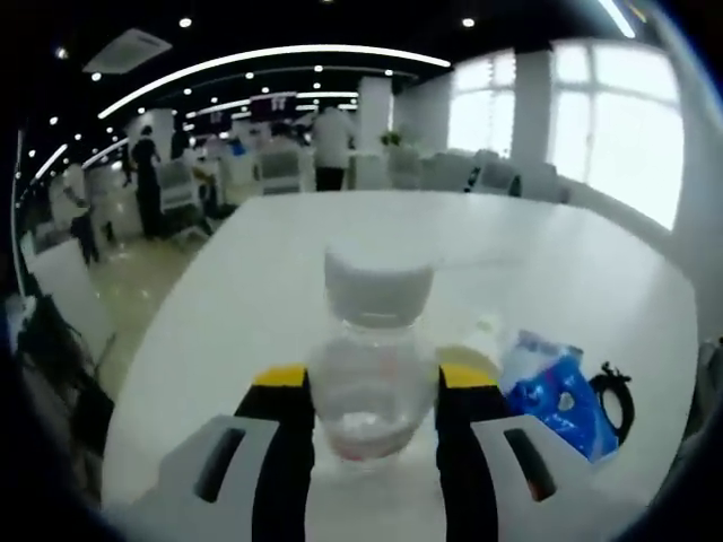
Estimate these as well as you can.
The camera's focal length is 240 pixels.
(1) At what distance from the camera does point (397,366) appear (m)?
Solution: roughly 0.08 meters
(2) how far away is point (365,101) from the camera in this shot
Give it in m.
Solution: roughly 4.63 meters
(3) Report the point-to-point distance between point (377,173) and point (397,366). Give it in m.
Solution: roughly 3.09 meters
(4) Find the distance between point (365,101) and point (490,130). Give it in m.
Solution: roughly 3.12 meters
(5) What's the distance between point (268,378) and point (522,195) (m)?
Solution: roughly 1.54 meters
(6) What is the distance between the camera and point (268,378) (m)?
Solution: roughly 0.08 meters
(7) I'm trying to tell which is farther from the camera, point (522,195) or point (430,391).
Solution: point (522,195)
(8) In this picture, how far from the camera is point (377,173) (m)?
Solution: roughly 2.92 meters
